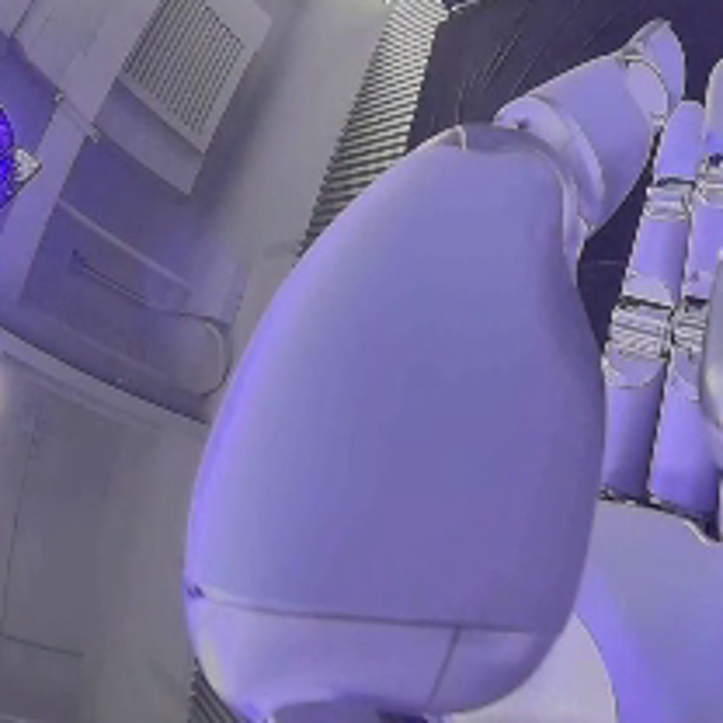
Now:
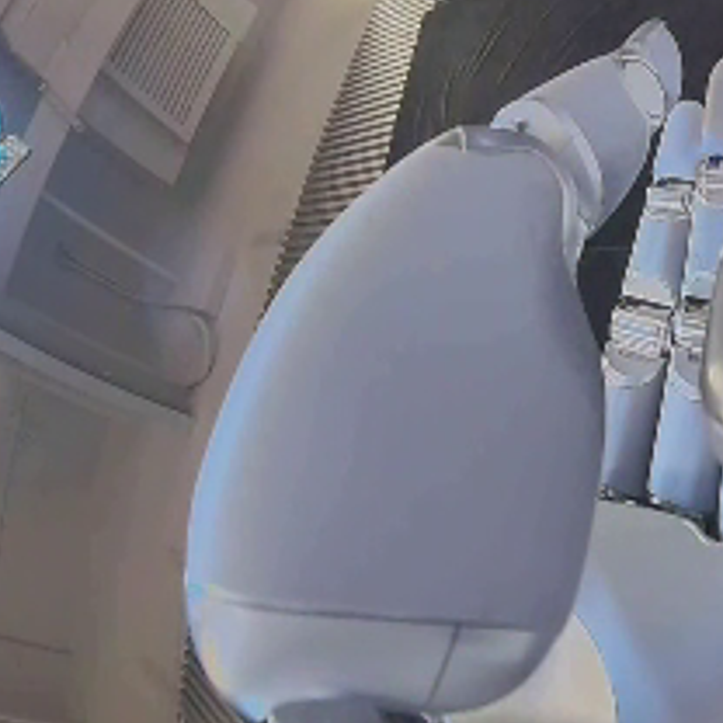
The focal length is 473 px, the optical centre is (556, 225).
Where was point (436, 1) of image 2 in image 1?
[450, 12]
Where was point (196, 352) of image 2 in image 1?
[210, 360]
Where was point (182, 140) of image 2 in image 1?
[197, 150]
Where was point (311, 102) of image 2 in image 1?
[325, 112]
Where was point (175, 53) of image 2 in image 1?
[190, 64]
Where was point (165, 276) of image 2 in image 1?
[180, 285]
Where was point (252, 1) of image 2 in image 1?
[266, 12]
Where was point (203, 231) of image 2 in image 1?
[218, 240]
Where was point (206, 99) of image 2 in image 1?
[221, 109]
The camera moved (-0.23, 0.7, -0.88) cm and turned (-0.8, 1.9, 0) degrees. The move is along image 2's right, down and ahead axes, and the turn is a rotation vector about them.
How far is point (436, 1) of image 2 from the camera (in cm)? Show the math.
In image 1: (450, 12)
Lens distortion: too large to triangulate
Estimated depth ≈ 148.2 cm
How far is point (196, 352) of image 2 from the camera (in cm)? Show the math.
In image 1: (210, 360)
Lens distortion: too large to triangulate
Estimated depth ≈ 121.8 cm
